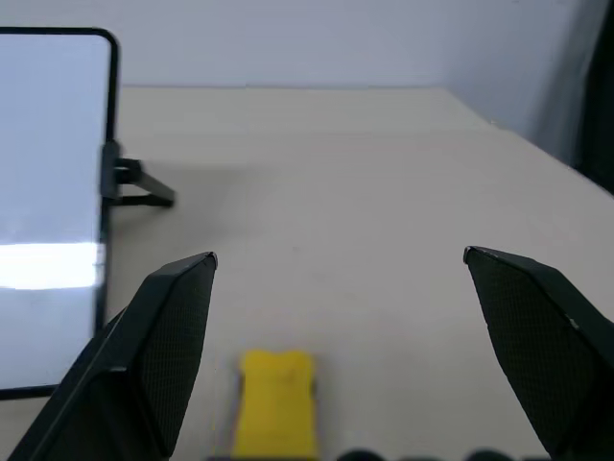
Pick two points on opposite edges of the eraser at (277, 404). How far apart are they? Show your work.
Actual span ≈ 3.2 cm
Opposite edges: (240, 403), (314, 406)
Span in pixels = sqrt((314 - 240)^2 + (406 - 403)^2) = 74 px
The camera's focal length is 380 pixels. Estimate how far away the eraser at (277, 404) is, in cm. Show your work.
Distance from the camera = focal length * actual span / span in pixels = 380 * 3.2 / 74 = 16.4 cm
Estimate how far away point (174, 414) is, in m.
0.073
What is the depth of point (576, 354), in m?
0.063
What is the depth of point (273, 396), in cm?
16.8
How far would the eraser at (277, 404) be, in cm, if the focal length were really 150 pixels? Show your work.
Distance from the camera = focal length * actual span / span in pixels = 150 * 3.2 / 74 = 6.5 cm
